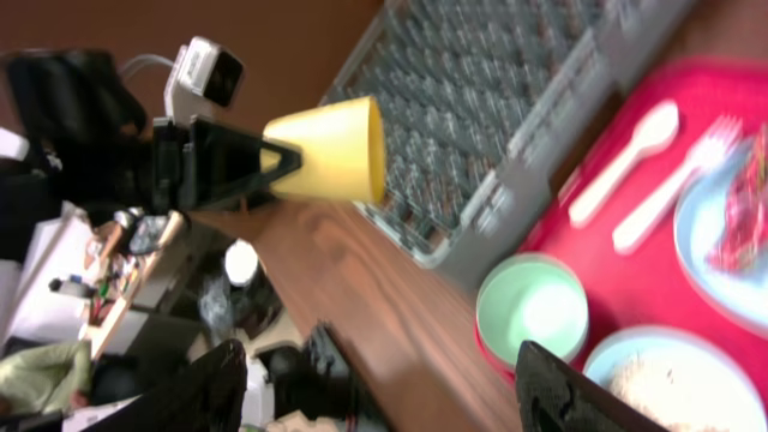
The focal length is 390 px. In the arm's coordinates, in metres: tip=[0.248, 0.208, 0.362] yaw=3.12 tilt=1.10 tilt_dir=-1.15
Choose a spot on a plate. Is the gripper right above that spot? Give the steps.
Plate: at (735, 293)
Spot straight below the gripper: (649, 413)
Error right in the picture ≈ 0.091 m
Error up in the picture ≈ 0.091 m
Picture right, in the arm's axes = (cos(yaw), sin(yaw)) = (cos(3.12), sin(3.12)) = (-1.000, 0.022)
Picture up, in the arm's axes = (-sin(yaw), cos(yaw)) = (-0.022, -1.000)
Move = error right * picture right + error up * picture up = 0.091 * (-1.000, 0.022) + 0.091 * (-0.022, -1.000) = (-0.093, -0.089) m
Goal = tip + move = (0.248, 0.208) + (-0.093, -0.089) = (0.155, 0.119) m
Length of the move = sqrt((-0.093)^2 + (-0.089)^2) = 0.129 m
Lined up (within 0.02 m)? 0.129 >= 0.02, so no
